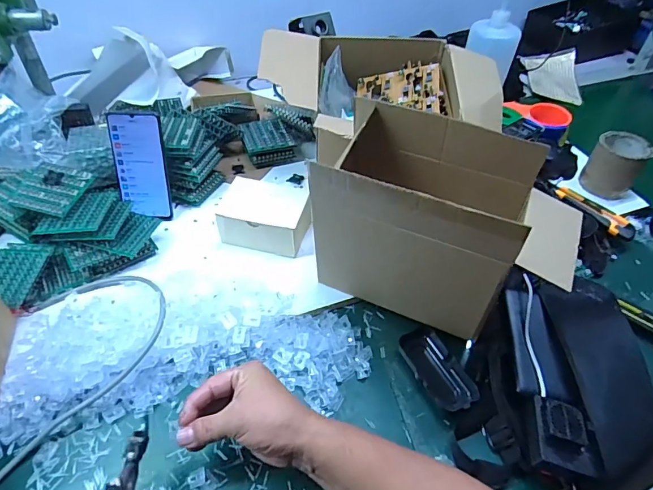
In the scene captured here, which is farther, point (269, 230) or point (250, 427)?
point (269, 230)

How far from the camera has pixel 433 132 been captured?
1.625 feet

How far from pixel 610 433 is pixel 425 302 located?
23.5 centimetres

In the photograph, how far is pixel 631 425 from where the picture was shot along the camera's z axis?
0.471 m

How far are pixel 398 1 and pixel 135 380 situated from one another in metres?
1.155

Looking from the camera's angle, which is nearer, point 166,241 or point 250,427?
point 250,427

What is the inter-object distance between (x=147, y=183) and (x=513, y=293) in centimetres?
55.7

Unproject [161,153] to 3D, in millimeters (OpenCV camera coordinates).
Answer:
(-245, -136, 637)

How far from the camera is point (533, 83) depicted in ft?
3.514

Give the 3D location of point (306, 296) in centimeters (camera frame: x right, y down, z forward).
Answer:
(-2.8, 7.3, 60.1)

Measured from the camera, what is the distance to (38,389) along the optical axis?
48.6 centimetres

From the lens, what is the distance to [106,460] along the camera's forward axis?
462mm

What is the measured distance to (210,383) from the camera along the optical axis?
426mm

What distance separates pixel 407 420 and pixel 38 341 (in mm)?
449

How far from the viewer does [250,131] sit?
0.770 meters

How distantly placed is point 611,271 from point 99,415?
0.734m

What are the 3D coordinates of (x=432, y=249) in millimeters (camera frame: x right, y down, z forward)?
(113, 5, 456)

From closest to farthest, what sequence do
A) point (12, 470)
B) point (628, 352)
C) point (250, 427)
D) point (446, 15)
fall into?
point (250, 427) → point (12, 470) → point (628, 352) → point (446, 15)

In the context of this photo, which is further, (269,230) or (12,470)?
(269,230)

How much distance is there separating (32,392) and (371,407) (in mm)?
388

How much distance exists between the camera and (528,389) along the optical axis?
0.506 meters

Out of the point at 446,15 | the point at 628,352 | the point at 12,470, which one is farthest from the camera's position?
the point at 446,15

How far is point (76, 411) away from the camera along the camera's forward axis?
1.590ft
